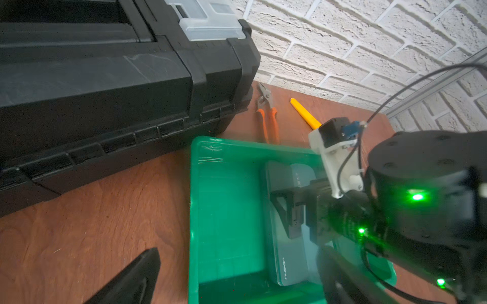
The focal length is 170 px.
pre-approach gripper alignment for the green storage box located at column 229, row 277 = 1 inch left, then 7 inches down.
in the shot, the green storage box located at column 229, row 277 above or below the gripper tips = Below.
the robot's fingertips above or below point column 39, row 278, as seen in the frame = Above.
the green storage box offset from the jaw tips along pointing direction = 4 inches.
